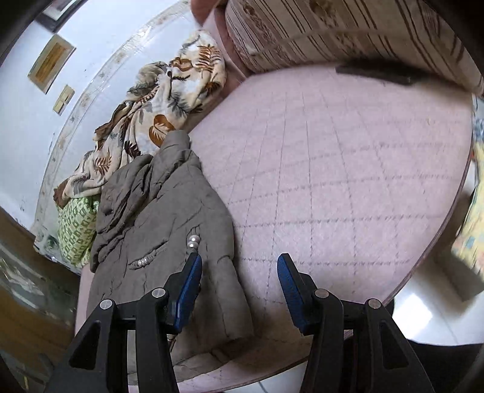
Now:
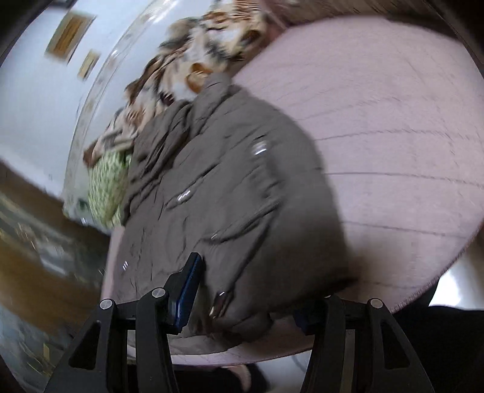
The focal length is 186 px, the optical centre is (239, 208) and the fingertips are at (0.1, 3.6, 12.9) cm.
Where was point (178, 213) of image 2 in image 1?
[139, 275]
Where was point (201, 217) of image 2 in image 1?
[155, 284]
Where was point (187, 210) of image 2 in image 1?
[145, 275]
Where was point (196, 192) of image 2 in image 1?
[152, 262]
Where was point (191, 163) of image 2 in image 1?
[148, 230]
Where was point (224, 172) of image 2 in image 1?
[170, 253]
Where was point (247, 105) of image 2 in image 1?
[192, 182]
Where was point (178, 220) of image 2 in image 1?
[139, 281]
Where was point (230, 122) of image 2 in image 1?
[177, 199]
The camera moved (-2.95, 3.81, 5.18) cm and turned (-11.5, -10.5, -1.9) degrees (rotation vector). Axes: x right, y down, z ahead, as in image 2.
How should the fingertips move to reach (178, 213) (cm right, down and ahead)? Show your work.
In image 1: (139, 275)
Lens distortion: too large to triangulate
Depth ~ 20.9 cm
Right of the camera ~ -7.0 cm
Down from the camera ~ 0.7 cm
From the fingertips = (right, down, depth) - fingertips = (-7.0, 0.7, 20.9) - (0.1, 3.6, 12.9) = (-7.1, -2.9, 8.0) cm
Would the fingertips close on that exact spot? no
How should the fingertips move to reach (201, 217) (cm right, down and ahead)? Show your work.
In image 1: (155, 284)
Lens distortion: too large to triangulate
Depth ~ 16.7 cm
Right of the camera = (x - centre x) * depth / focal length = (201 - 239) * 16.7 / 186 = -3.4 cm
Down from the camera = (y - centre y) * depth / focal length = (217 - 208) * 16.7 / 186 = 0.8 cm
From the fingertips = (right, down, depth) - fingertips = (-3.4, 0.8, 16.7) - (0.1, 3.6, 12.9) = (-3.5, -2.8, 3.8) cm
Would the fingertips close on that exact spot? no
